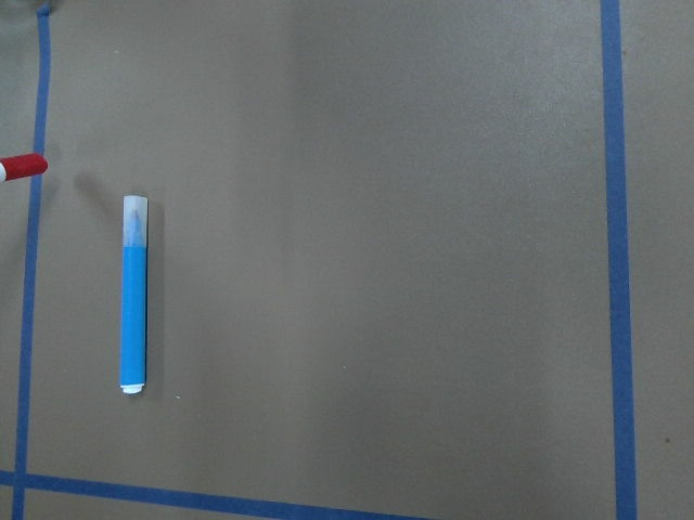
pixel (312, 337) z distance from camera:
12.4 inches.
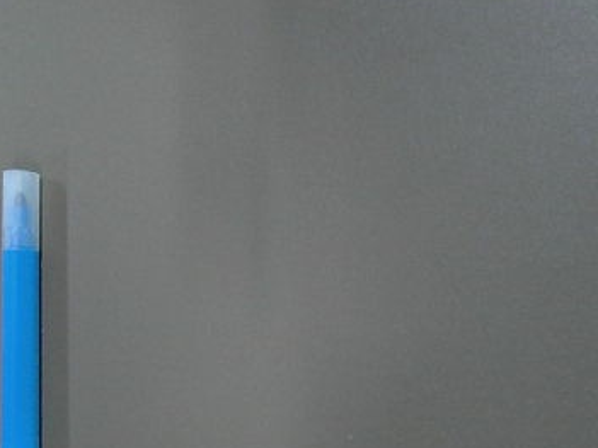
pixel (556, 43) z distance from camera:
11.8 inches.
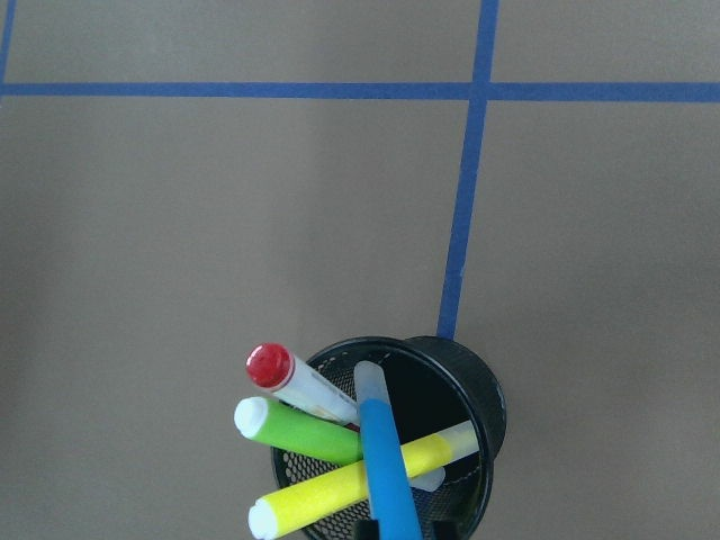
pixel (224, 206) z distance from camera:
13.7 inches.
